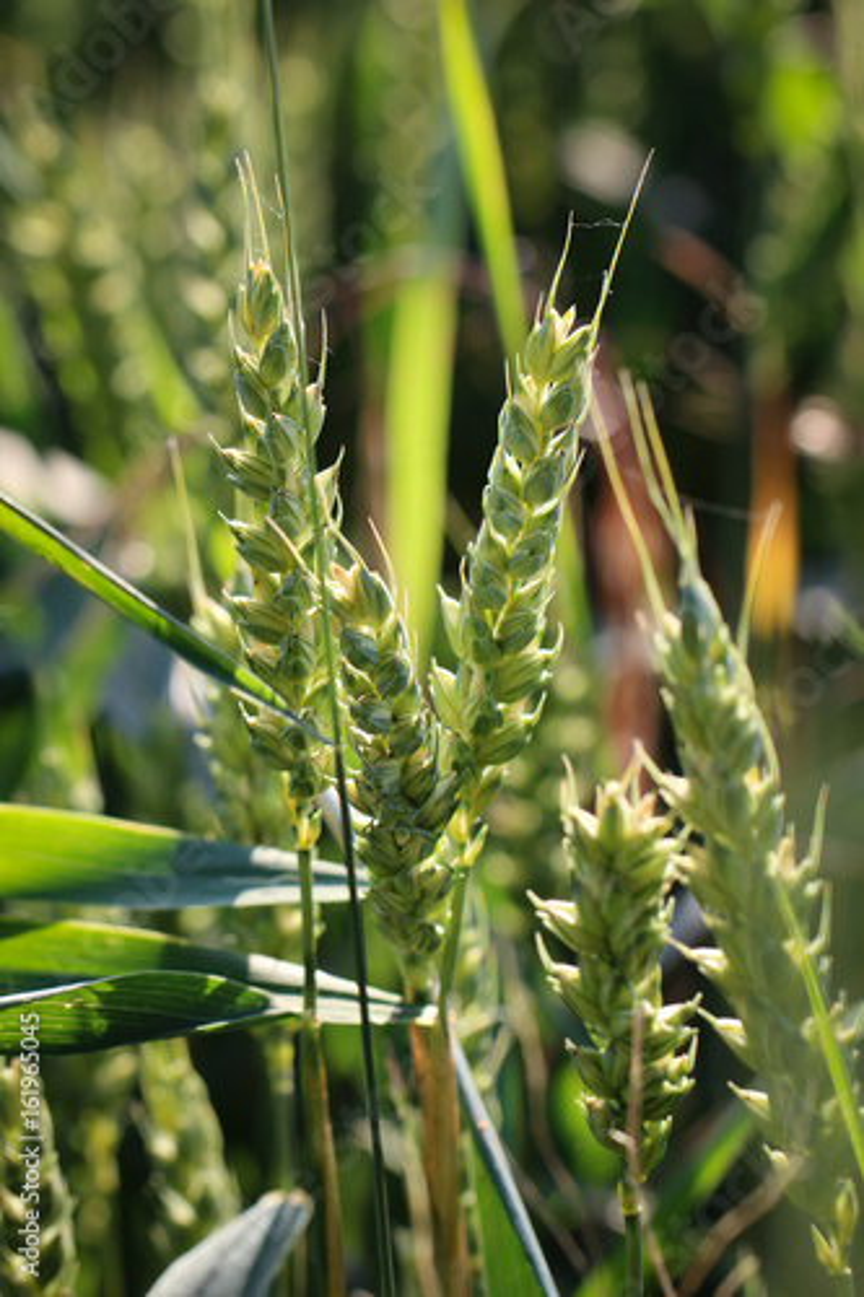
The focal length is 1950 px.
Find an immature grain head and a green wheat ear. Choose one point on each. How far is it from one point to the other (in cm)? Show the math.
Immature grain head: at (278, 533), depth: about 24.7 cm
Green wheat ear: at (393, 771), depth: about 24.6 cm
Gap in the image plane: about 3.4 cm
Depth gap = 24.7 - 24.6 = 0.1 cm
Straight-line distance = sqrt(gap in the image plane^2 + depth gap^2) = sqrt(3.4^2 + 0.1^2) = 3.4 cm
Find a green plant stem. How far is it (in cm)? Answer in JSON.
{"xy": [307, 929], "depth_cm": 26.2}
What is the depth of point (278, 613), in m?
0.252
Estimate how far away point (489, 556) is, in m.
0.250
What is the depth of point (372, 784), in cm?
24.7
